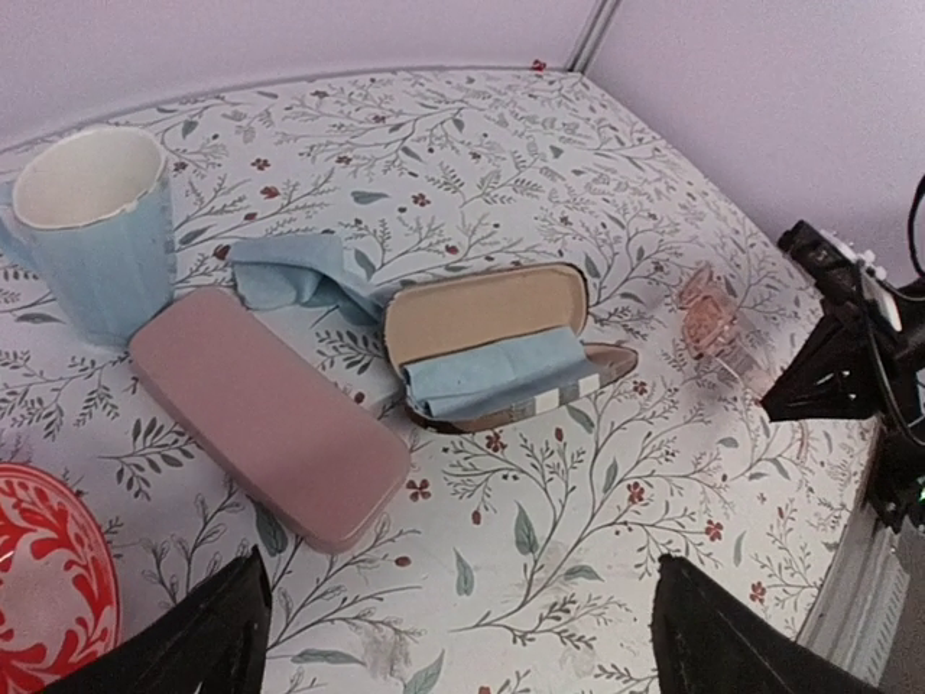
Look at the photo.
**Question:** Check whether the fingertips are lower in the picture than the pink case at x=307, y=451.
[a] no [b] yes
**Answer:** b

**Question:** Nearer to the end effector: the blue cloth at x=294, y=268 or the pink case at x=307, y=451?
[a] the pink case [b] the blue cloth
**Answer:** a

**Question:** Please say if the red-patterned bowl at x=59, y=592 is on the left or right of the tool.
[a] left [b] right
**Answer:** a

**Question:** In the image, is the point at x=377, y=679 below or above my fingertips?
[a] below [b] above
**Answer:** a

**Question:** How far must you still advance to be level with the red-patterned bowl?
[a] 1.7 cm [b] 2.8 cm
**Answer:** b

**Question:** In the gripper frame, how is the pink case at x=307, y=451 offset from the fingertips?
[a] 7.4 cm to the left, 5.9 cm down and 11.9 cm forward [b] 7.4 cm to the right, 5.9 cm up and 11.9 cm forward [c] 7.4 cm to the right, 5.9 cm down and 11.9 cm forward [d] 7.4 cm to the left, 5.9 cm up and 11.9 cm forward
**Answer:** a

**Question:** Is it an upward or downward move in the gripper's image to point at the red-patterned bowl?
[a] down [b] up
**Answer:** a

